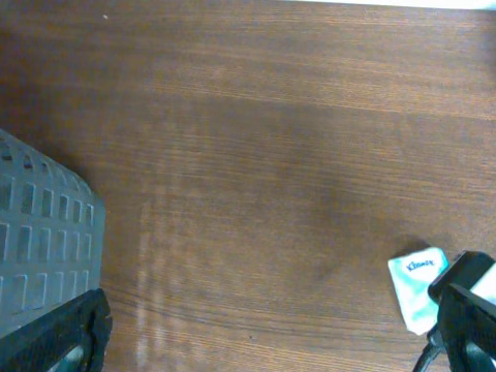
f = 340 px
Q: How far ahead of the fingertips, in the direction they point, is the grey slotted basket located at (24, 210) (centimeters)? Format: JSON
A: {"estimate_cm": 15}
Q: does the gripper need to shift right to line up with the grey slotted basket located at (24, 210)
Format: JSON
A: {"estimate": false}
